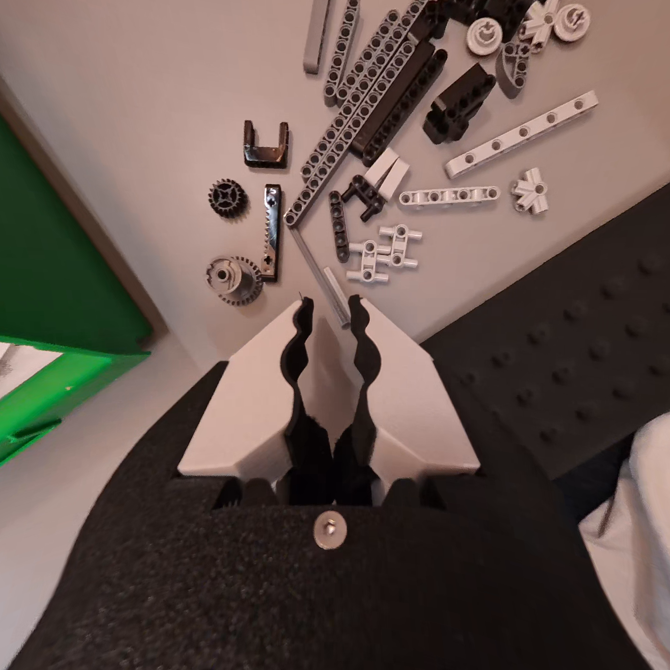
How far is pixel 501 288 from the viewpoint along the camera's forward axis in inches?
6.49

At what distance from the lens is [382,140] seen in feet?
0.512

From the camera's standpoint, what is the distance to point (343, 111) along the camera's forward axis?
6.14 inches

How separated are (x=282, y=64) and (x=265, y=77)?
0.48 inches

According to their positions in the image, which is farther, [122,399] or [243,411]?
[122,399]

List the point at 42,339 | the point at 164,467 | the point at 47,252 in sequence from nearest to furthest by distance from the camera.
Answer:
1. the point at 164,467
2. the point at 42,339
3. the point at 47,252

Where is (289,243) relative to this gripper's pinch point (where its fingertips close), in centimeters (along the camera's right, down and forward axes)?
(-2.7, -4.0, 1.5)

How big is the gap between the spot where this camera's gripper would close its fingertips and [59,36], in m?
0.230

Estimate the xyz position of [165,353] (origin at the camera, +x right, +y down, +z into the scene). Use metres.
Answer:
(-0.104, 0.011, 0.172)

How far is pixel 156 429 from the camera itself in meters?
0.072

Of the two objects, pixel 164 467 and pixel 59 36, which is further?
pixel 59 36

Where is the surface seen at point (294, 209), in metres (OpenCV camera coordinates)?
(-0.023, -0.072, 0.162)

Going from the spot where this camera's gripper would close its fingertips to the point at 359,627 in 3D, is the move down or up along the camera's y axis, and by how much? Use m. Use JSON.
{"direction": "down", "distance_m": 0.056}

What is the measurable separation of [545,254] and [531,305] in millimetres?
41

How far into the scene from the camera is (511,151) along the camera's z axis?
0.162 metres

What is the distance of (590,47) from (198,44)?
224mm

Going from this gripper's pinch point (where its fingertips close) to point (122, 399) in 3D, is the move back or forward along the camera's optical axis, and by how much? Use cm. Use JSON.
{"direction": "forward", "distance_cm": 2.1}

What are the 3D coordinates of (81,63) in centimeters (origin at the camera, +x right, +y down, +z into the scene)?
(-15.0, -16.1, 16.7)

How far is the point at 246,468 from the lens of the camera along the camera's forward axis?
0.209 feet

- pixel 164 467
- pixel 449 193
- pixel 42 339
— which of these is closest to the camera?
pixel 164 467

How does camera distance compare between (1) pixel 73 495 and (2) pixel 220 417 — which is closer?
(2) pixel 220 417

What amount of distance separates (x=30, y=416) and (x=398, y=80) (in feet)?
0.806

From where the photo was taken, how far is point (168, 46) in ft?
0.541

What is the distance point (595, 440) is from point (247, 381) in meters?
0.177

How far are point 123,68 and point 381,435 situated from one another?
0.247 meters

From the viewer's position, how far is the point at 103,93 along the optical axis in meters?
0.167

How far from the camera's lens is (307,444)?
0.558ft
